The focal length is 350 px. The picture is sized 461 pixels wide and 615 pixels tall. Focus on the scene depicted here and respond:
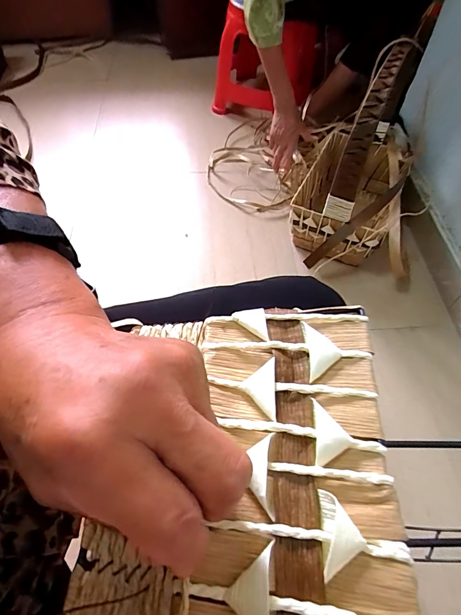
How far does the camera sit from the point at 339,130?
39.70 inches

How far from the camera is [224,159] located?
1.117 m

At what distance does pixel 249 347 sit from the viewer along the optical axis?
0.213 metres

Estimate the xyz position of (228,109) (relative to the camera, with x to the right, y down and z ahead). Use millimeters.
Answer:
(-9, -739, 1325)

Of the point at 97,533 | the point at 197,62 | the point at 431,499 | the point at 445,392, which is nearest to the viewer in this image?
the point at 97,533

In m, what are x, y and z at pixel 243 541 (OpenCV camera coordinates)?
(0.006, 0.103, 0.155)

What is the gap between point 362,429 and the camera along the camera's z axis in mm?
183

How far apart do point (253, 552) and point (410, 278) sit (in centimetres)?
88.1

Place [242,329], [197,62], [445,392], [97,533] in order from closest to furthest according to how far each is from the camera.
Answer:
[97,533]
[242,329]
[445,392]
[197,62]

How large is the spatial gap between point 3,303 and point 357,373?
18.5cm

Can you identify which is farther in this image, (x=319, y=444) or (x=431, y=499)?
(x=431, y=499)

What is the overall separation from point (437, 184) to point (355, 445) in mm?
969

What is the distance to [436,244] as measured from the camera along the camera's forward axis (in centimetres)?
87.1

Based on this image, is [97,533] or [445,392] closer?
[97,533]

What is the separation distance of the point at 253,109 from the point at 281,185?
36.7 cm

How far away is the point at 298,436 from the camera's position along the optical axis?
18.0 centimetres

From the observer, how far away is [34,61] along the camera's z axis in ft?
5.035

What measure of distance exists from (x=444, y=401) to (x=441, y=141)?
2.143 ft

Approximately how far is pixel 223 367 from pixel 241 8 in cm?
121.3

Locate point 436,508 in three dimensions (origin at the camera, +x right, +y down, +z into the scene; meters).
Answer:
(0.328, 0.319, 0.563)

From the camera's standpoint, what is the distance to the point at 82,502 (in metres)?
0.109

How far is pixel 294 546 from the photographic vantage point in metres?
0.152

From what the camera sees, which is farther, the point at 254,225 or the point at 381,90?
the point at 254,225
